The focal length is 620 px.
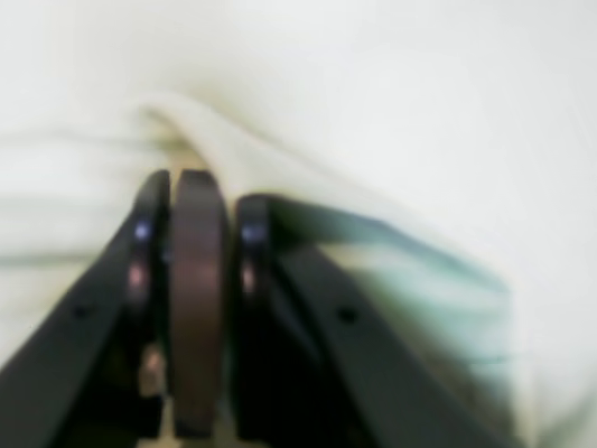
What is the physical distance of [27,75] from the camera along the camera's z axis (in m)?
0.157

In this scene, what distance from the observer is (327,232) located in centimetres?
13.9

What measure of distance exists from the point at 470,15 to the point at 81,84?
3.74 inches

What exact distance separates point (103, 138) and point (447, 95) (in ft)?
0.266

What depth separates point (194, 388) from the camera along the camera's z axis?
0.305ft

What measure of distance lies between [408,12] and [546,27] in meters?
0.030

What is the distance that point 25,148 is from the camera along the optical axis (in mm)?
145

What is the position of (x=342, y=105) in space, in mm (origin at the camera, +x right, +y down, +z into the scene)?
(9, -27, 149)

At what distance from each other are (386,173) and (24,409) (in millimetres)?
97

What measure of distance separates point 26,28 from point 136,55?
0.032 m

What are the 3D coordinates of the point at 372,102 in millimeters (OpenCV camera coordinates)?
(16, -28, 150)

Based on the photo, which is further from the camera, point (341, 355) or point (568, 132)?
point (568, 132)

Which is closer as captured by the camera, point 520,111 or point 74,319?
point 74,319

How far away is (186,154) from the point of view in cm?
14.3

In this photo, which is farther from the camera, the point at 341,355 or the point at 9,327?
the point at 9,327

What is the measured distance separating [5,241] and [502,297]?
116 millimetres

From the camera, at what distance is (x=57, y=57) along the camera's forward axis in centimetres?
15.7

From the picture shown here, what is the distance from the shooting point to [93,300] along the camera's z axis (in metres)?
0.084

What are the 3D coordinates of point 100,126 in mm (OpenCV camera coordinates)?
(-49, -24, 146)

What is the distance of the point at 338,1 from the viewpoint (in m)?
0.152

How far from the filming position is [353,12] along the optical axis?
0.152 metres
